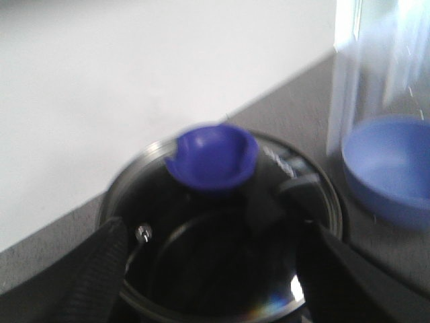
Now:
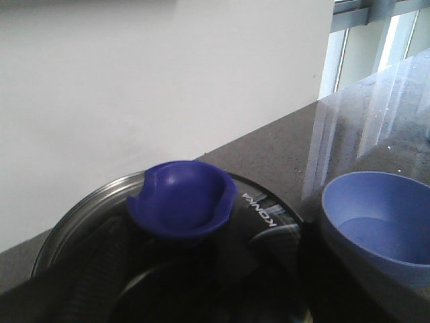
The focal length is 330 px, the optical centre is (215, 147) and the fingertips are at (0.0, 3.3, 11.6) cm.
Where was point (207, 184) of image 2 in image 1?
[231, 143]
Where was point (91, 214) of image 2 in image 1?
[137, 177]
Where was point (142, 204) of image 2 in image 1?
[178, 165]
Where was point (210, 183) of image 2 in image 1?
[234, 142]
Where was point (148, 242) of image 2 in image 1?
[185, 198]
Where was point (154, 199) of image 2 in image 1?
[188, 160]
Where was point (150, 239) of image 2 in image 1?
[186, 195]
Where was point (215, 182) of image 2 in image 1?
[238, 140]
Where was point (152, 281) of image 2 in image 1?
[193, 231]
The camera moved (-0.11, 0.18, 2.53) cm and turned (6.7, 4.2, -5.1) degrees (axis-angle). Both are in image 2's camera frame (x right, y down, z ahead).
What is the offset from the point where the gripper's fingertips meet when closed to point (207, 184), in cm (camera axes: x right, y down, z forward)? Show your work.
In image 1: (231, 143)
Lens distortion: small
Without the rotation = (231, 143) rotated by (-6.7, -4.2, 5.1) degrees = (205, 182)
Shift in x = 205 - 207 = -2 px, too small to triangulate
Depth by eye ≈ 19.5 cm
Right of the camera = (x - centre x) · depth / focal length = (207 - 215) · 19.5 / 330 = -0.5 cm
Down from the camera = (y - centre y) · depth / focal length = (184 - 147) · 19.5 / 330 = 2.2 cm
From the fingertips = (right, down, depth) - fingertips = (-0.5, 2.2, 19.5) - (0.0, 3.3, 11.6) = (-0.5, -1.1, 7.9) cm
Is that point where the fingertips would close? no
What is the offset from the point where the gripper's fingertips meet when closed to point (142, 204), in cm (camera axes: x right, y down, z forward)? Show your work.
In image 1: (178, 165)
Lens distortion: small
Without the rotation = (178, 165) rotated by (-6.7, -4.2, 5.1) degrees = (149, 200)
Shift in x = 149 - 142 = 7 px, too small to triangulate
Depth by eye ≈ 17.7 cm
Right of the camera = (x - centre x) · depth / focal length = (142 - 215) · 17.7 / 330 = -3.9 cm
Down from the camera = (y - centre y) · depth / focal length = (204 - 147) · 17.7 / 330 = 3.1 cm
From the fingertips = (right, down, depth) - fingertips = (-3.9, 3.1, 17.7) - (0.0, 3.3, 11.6) = (-3.9, -0.2, 6.1) cm
Is that point where the fingertips would close? no
